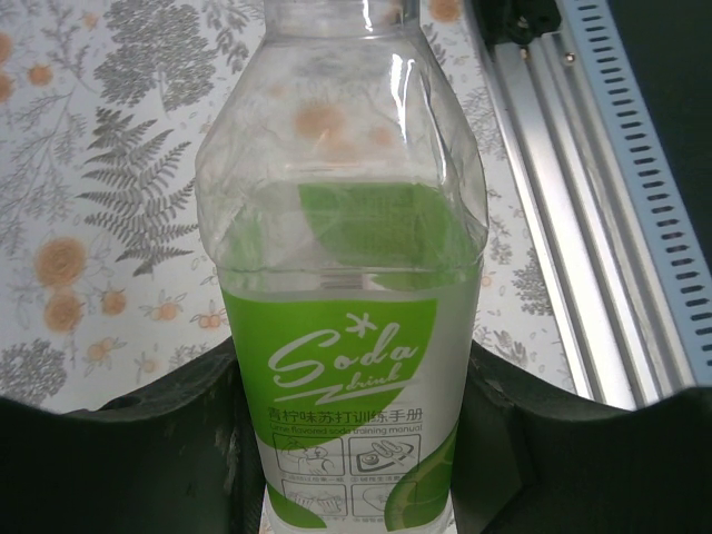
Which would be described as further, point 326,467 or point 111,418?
point 326,467

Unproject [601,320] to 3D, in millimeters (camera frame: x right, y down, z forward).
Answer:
(191, 41, 331)

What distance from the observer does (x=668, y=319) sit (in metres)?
0.330

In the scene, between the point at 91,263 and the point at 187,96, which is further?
the point at 187,96

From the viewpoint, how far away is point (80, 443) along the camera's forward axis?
47mm

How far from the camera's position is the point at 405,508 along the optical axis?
104 mm

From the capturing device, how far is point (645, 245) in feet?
1.127

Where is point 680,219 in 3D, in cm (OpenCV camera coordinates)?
(26.5, -3.9, 34.8)

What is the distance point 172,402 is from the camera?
0.077 m

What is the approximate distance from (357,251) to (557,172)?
1.109 ft

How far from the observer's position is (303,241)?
0.251 ft

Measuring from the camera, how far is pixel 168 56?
0.385 m

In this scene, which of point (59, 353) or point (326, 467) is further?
point (59, 353)

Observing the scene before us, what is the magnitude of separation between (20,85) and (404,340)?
0.459 m

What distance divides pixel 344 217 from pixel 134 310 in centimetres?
30.9

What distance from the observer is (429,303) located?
7.7cm

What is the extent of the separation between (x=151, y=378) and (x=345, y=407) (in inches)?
11.17
